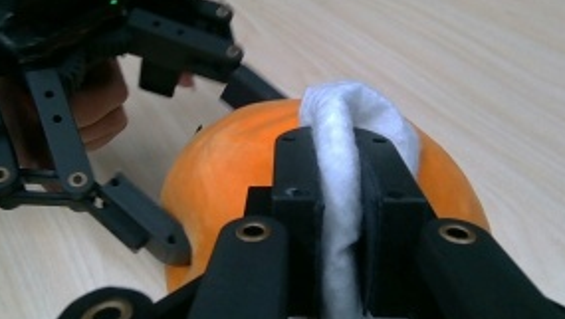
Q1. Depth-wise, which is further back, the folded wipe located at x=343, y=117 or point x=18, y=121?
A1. point x=18, y=121

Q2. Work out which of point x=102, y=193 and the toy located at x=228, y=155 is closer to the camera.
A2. the toy located at x=228, y=155

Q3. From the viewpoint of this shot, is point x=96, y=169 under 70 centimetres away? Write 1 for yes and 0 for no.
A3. 1

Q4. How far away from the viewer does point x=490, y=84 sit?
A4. 30 centimetres

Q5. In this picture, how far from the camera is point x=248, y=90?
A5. 19 centimetres

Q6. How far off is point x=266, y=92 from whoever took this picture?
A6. 18 centimetres

